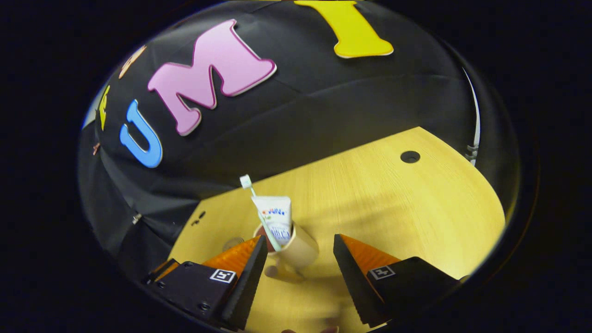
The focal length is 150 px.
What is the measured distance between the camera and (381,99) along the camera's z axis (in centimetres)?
31.2

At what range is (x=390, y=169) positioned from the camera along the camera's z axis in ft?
0.897

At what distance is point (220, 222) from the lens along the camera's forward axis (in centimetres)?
41.0

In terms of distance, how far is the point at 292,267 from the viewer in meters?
0.197

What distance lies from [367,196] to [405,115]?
0.314m

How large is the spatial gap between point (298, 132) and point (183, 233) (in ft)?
2.168

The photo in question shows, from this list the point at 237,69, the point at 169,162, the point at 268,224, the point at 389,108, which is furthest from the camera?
the point at 169,162

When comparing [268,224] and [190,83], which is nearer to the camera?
[268,224]

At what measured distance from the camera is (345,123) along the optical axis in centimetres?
36.4

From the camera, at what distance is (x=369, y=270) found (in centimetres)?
6.5

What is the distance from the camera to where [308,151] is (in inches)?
16.72

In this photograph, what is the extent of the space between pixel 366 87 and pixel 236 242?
21.54 inches

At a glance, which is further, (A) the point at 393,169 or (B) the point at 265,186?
(B) the point at 265,186

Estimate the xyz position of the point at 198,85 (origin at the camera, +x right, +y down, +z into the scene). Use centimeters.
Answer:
(-26.3, -25.5, 27.0)

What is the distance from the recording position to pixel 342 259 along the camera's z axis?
101mm

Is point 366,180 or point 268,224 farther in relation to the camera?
point 366,180

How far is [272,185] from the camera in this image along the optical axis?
0.450 meters

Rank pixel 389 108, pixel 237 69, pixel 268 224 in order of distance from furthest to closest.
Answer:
1. pixel 389 108
2. pixel 237 69
3. pixel 268 224

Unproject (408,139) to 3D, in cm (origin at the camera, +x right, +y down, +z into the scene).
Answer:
(30.1, -9.5, 31.7)

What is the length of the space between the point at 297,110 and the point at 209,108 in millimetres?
241

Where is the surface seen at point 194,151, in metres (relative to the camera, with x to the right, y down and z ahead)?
(-0.347, -0.074, 0.411)

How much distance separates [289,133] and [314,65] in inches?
8.40

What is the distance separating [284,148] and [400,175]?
0.307 m
